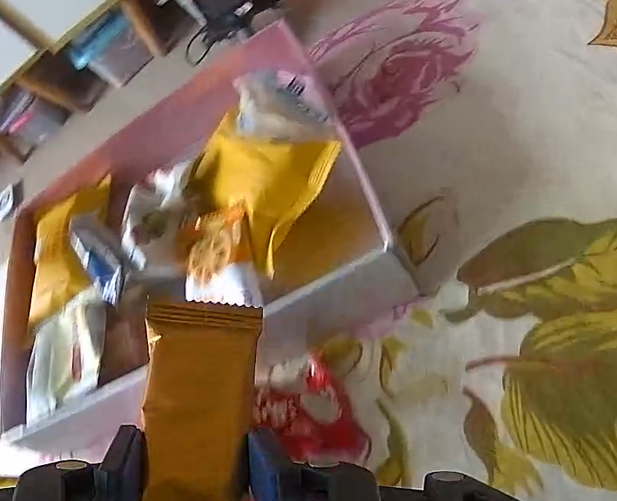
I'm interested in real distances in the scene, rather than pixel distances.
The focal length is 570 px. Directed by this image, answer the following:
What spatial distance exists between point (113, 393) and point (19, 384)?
0.10 metres

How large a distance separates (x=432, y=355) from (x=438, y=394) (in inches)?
0.73

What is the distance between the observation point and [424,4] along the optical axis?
1.174 ft

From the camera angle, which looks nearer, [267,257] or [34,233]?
[267,257]

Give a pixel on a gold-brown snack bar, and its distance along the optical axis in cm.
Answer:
(199, 398), 12.9 cm

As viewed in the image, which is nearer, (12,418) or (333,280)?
(333,280)

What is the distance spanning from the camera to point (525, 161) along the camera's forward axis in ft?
0.89

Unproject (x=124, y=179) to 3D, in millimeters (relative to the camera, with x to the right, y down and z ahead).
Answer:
(-134, -54, 402)

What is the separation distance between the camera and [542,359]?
8.75 inches

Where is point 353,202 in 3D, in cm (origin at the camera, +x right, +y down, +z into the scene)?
(2.4, -2.5, 30.1)

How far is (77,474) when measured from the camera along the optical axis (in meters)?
0.09

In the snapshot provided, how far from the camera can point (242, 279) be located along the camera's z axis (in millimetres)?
275

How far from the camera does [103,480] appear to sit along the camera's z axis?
9.0 centimetres

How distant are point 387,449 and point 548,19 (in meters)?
0.26

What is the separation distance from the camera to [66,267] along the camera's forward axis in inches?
13.07

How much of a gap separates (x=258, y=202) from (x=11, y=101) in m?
1.13

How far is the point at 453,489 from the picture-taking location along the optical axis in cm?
8.7

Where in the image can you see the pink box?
(379, 230)

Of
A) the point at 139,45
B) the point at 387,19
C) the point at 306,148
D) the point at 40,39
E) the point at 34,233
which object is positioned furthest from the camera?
the point at 139,45
